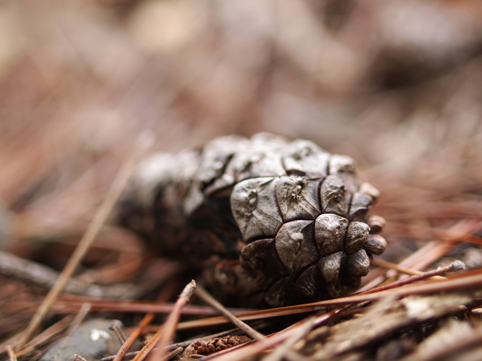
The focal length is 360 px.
> distance camera the pine cone at (260, 217)
Tell me briefly.
Depth: 5.0 cm.
> distance camera the thin brown stick at (87, 236)
Tell me briefly.
Estimated at 6.9 cm.
